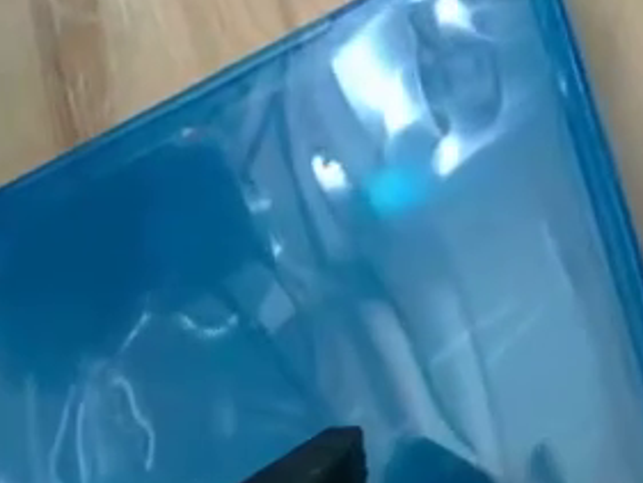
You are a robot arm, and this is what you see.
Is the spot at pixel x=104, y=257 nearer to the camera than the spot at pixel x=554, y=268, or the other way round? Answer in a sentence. Between the spot at pixel x=554, y=268 and the spot at pixel x=104, y=257, the one that comes first in depth is the spot at pixel x=554, y=268.
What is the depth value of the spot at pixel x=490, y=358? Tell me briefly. The depth of the spot at pixel x=490, y=358 is 11.2 centimetres.
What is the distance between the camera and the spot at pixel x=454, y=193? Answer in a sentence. Along the camera's viewing axis, the spot at pixel x=454, y=193 is 12.3 centimetres out.
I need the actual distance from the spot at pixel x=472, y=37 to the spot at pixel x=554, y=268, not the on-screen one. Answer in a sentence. distance from the spot at pixel x=472, y=37 to the spot at pixel x=554, y=268 is roughly 4.4 centimetres
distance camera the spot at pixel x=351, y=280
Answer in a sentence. In this image, the depth of the spot at pixel x=351, y=280 is roughly 12.9 centimetres.
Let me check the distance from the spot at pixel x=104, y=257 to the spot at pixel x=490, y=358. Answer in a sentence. The spot at pixel x=104, y=257 and the spot at pixel x=490, y=358 sit about 8.7 centimetres from each other.
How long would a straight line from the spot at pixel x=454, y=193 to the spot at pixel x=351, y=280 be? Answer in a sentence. The direct distance between the spot at pixel x=454, y=193 and the spot at pixel x=351, y=280 works out to 2.3 centimetres.
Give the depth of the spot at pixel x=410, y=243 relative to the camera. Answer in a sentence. The z-distance from the camera to the spot at pixel x=410, y=243 is 12.5 centimetres.
